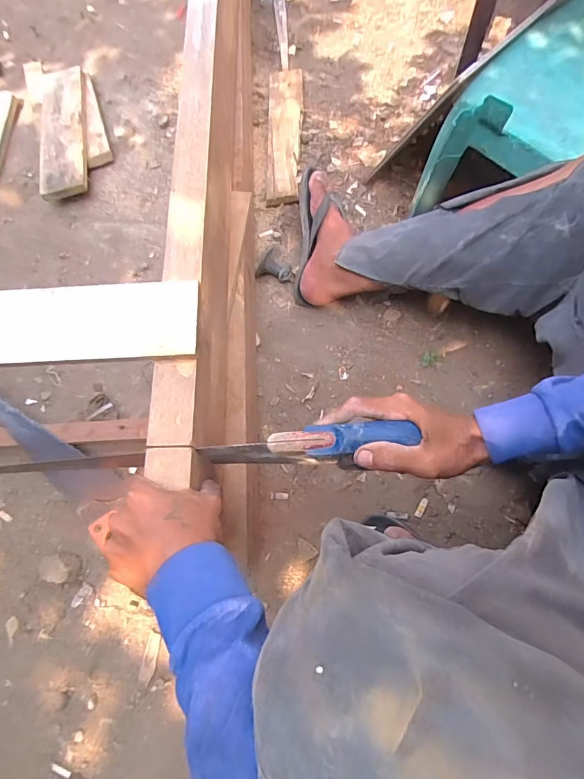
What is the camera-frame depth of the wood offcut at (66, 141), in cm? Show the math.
Edges: (63, 69), (63, 199)
True size across the line of sight ~ 28.0 cm
Size in pixels = 199 - 69 = 130 px
Focal length ~ 420 px
Depth = focal length * true size / size in pixels = 420 * 28.0 / 130 = 90.5 cm
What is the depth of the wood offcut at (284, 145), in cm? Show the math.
Edges: (287, 69), (283, 204)
True size across the line of sight ~ 28.6 cm
Size in pixels = sqrt((287 - 283)**2 + (204 - 69)**2) = 135 px
Depth = focal length * true size / size in pixels = 420 * 28.6 / 135 = 89.0 cm
